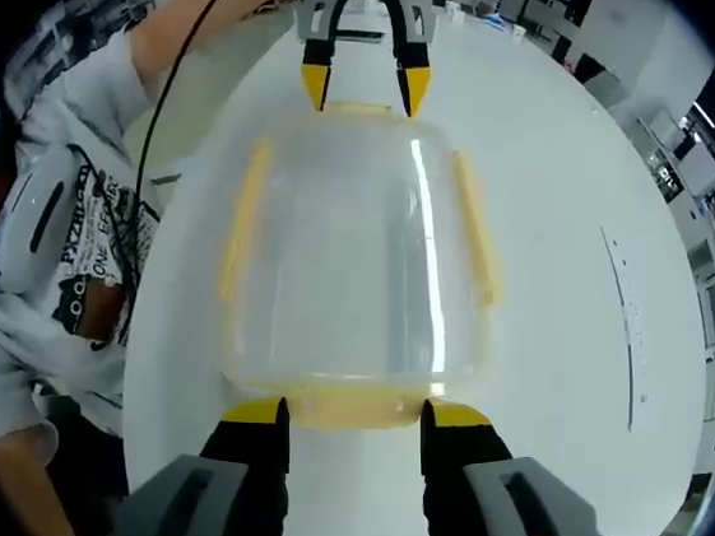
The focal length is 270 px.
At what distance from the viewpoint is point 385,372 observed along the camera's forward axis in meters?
0.176

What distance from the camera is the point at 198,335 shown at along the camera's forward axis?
17.7 cm

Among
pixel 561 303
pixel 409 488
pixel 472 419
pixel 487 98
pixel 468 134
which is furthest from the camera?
pixel 487 98

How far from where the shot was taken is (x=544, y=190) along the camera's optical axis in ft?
0.895

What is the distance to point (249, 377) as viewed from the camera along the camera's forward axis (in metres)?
0.169

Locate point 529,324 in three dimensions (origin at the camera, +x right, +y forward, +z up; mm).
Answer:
(152, 199, -47)

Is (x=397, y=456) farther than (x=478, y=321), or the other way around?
(x=478, y=321)

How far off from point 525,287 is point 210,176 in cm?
33.0

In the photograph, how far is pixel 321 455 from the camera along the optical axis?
150mm

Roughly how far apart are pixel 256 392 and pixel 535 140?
484mm

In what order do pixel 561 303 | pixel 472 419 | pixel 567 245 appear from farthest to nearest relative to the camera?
pixel 567 245 → pixel 561 303 → pixel 472 419

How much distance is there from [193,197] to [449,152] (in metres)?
0.280

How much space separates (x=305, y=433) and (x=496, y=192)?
288mm

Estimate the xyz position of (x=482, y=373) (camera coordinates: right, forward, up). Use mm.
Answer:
(97, 180, -80)

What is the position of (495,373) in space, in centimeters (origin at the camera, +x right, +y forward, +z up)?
(10.9, 18.0, -8.2)

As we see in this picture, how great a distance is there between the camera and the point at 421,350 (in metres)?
0.185

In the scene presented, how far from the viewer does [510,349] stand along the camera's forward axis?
0.188 meters

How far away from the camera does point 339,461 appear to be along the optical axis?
0.148 meters

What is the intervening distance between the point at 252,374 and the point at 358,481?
10.8 cm

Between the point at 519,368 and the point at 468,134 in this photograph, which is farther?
the point at 468,134

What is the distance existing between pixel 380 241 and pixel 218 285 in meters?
0.137

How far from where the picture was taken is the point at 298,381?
16.9 centimetres

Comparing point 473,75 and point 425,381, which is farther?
point 473,75
